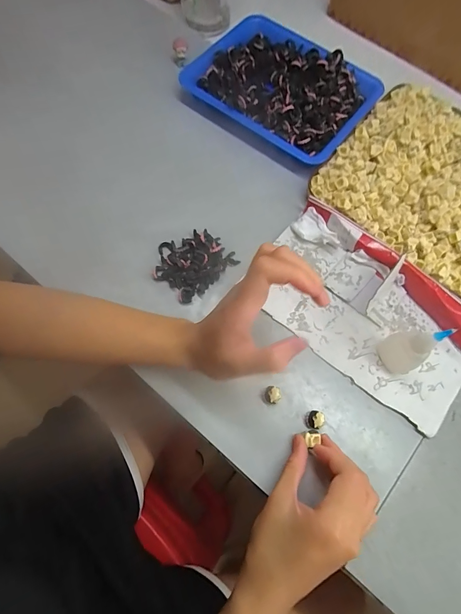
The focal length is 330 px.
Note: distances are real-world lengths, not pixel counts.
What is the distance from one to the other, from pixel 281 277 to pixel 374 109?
33.4 cm

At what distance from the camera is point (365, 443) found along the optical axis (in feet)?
1.006

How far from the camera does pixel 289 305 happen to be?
351mm

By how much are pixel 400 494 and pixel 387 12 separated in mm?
603

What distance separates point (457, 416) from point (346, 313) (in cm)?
14.2

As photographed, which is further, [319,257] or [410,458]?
[319,257]

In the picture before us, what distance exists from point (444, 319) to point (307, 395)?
0.163 m

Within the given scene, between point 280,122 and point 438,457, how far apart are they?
0.400 metres

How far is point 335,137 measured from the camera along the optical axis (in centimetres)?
40.5

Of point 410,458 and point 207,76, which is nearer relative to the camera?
point 410,458

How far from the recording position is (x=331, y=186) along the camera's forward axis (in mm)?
380

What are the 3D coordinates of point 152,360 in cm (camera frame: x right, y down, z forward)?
(-6.8, 4.9, 29.5)

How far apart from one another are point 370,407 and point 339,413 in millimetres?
30

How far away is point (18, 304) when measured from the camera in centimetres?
30.6

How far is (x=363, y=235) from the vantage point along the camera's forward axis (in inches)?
14.01

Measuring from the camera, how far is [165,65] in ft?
1.530

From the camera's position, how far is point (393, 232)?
35.9 centimetres

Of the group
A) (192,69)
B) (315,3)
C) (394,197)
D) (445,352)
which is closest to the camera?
(445,352)

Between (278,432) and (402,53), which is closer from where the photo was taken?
(278,432)

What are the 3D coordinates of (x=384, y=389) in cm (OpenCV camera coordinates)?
(15.1, 8.2, 32.1)

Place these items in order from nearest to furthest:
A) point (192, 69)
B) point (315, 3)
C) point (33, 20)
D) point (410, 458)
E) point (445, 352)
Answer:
1. point (410, 458)
2. point (445, 352)
3. point (192, 69)
4. point (33, 20)
5. point (315, 3)

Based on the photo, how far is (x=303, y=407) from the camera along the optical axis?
31.5 centimetres

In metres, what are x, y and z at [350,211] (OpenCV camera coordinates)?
(0.131, -0.102, 0.368)
